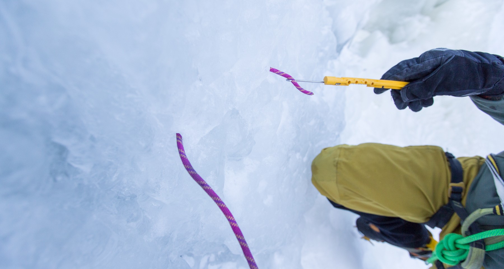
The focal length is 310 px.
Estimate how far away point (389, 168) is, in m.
0.726
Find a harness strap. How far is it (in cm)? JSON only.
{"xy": [453, 196], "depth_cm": 67.1}
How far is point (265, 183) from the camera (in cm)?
77.9
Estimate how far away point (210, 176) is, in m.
0.651
